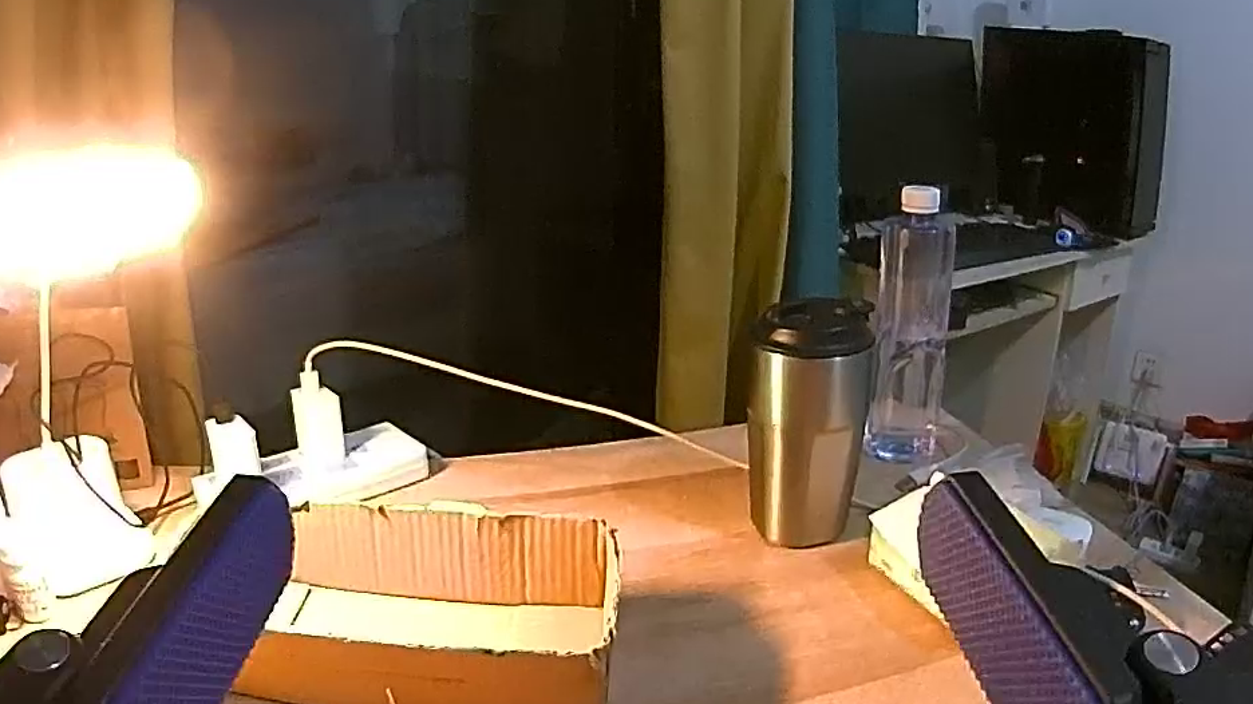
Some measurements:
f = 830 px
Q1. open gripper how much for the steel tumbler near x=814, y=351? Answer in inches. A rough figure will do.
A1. 3 in

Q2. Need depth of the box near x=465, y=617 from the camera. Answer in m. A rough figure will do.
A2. 0.48 m

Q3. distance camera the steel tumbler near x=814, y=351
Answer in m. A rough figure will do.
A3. 0.51 m

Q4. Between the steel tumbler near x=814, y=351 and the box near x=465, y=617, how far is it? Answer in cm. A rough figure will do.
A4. 28 cm

